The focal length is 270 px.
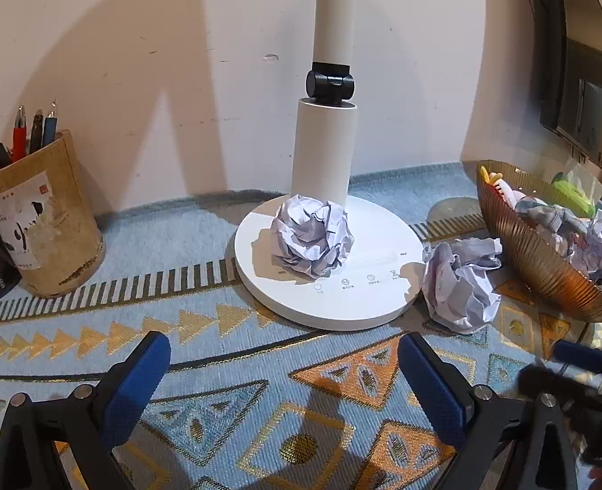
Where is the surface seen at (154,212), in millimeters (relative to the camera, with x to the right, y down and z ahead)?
(-143, -33, 238)

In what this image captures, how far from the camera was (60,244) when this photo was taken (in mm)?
141

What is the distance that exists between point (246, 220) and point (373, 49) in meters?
0.211

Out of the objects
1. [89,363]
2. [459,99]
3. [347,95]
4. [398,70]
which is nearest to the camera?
[89,363]

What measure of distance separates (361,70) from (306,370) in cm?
26.2

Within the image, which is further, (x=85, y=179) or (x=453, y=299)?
(x=85, y=179)

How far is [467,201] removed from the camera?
0.322m

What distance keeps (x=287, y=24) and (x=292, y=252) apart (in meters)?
0.195

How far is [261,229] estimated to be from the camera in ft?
0.690

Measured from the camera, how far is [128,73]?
0.516 ft

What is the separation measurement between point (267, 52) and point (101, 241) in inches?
8.53

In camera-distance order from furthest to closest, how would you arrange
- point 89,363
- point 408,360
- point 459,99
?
point 459,99 → point 89,363 → point 408,360

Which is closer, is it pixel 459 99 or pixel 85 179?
pixel 85 179

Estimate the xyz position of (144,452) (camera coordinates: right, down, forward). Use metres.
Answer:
(-0.076, 0.102, 0.089)

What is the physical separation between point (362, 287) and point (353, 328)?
2.8 centimetres

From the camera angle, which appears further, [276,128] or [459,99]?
[459,99]

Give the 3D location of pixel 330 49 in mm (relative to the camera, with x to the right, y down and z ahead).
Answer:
(22, -130, 147)

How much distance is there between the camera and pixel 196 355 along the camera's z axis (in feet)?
0.456

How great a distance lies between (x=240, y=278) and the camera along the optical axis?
0.623 ft

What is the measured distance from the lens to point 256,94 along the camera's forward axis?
21.1 cm

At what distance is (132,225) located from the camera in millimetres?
229

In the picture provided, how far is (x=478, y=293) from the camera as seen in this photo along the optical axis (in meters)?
0.141

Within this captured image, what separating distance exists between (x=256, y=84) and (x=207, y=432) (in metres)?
0.252
